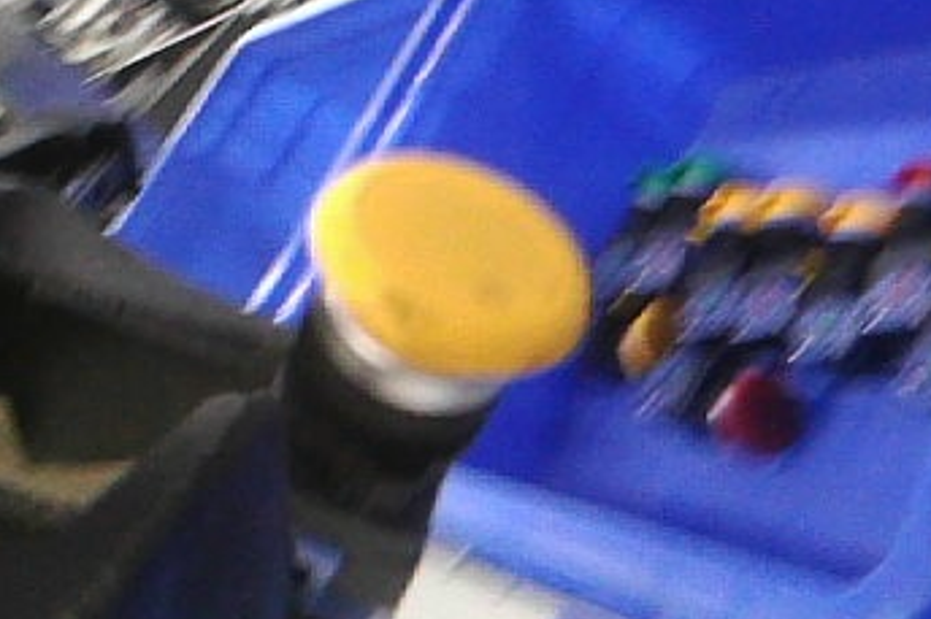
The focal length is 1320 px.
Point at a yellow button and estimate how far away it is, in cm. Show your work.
Location: (445, 258)
Opposite edges: (338, 177), (565, 353)
Span in pixels = √((565 - 338)² + (353 - 177)²) = 287 px
Real span ≈ 3.7 cm
Distance from the camera = focal length × real span / span in pixels = 1320 × 3.7 / 287 = 17.0 cm
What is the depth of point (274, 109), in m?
1.12
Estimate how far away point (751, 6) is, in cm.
70.4
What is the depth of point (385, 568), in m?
0.18
